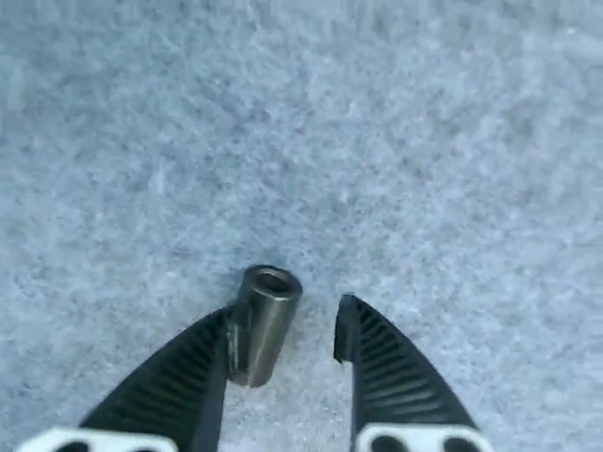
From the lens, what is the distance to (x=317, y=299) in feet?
0.433

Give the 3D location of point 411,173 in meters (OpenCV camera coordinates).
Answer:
(0.027, -0.014, 0.112)

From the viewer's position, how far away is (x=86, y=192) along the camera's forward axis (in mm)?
121

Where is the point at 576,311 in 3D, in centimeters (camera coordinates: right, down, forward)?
(8.0, 2.5, 12.8)

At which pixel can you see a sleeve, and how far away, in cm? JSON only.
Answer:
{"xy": [259, 325], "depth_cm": 11.5}

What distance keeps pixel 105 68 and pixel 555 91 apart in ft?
0.357

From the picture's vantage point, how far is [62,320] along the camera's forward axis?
14.3 centimetres

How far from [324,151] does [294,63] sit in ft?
0.074

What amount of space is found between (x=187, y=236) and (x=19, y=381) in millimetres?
96

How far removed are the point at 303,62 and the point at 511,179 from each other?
6.1 cm

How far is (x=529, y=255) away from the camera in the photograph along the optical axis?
0.121 meters

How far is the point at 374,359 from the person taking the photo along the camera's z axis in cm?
9.8

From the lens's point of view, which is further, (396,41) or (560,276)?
(560,276)

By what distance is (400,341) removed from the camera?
104mm

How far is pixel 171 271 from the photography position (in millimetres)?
131

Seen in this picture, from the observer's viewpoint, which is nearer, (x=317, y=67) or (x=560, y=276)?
(x=317, y=67)

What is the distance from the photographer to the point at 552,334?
5.21 inches

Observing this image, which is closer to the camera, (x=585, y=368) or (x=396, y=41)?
(x=396, y=41)
